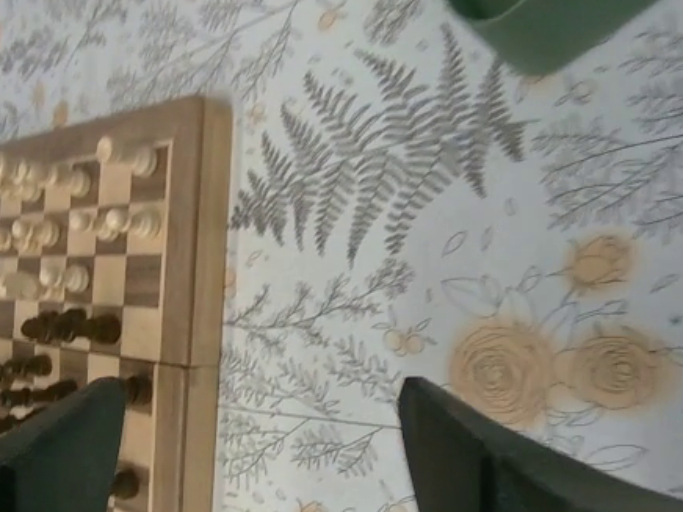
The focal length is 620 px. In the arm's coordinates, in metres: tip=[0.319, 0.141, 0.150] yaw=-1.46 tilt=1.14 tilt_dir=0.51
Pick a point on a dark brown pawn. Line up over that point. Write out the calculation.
Dark brown pawn: pixel (127, 483)
Spot straight below the gripper: (472, 388)
Offset right in the image: about -0.188 m
Offset up in the image: about -0.052 m
Image right, in the arm's axes = (cos(yaw), sin(yaw)) = (cos(-1.46), sin(-1.46)) = (0.111, -0.994)
Image up, in the arm's axes = (-sin(yaw), cos(yaw)) = (0.994, 0.111)
Move = offset right * image right + offset up * image up = -0.188 * (0.111, -0.994) + (-0.052) * (0.994, 0.111) = (-0.073, 0.181) m
New position = tip + move = (0.319, 0.141) + (-0.073, 0.181) = (0.246, 0.322) m
Length of the move = sqrt((-0.073)^2 + 0.181^2) = 0.195 m
Lined up before the move (within 0.02 m)? 0.195 >= 0.02, so no
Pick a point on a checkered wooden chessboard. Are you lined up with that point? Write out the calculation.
Checkered wooden chessboard: pixel (162, 282)
Spot straight below the gripper: (472, 388)
Offset right in the image: about -0.156 m
Offset up in the image: about 0.058 m
Image right, in the arm's axes = (cos(yaw), sin(yaw)) = (cos(-1.46), sin(-1.46)) = (0.111, -0.994)
Image up, in the arm's axes = (-sin(yaw), cos(yaw)) = (0.994, 0.111)
Move = offset right * image right + offset up * image up = -0.156 * (0.111, -0.994) + 0.058 * (0.994, 0.111) = (0.040, 0.162) m
New position = tip + move = (0.319, 0.141) + (0.040, 0.162) = (0.359, 0.303) m
Length of the move = sqrt(0.040^2 + 0.162^2) = 0.167 m
Lined up (within 0.02 m)? 0.167 >= 0.02, so no
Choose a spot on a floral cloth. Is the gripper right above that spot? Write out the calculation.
Floral cloth: pixel (528, 243)
Spot straight below the gripper: (472, 388)
Offset right in the image: about 0.026 m
Offset up in the image: about 0.056 m
Image right, in the arm's axes = (cos(yaw), sin(yaw)) = (cos(-1.46), sin(-1.46)) = (0.111, -0.994)
Image up, in the arm's axes = (-sin(yaw), cos(yaw)) = (0.994, 0.111)
Move = offset right * image right + offset up * image up = 0.026 * (0.111, -0.994) + 0.056 * (0.994, 0.111) = (0.059, -0.020) m
New position = tip + move = (0.319, 0.141) + (0.059, -0.020) = (0.378, 0.121) m
Length of the move = sqrt(0.059^2 + (-0.020)^2) = 0.062 m
Lined up (within 0.02 m)? 0.062 >= 0.02, so no
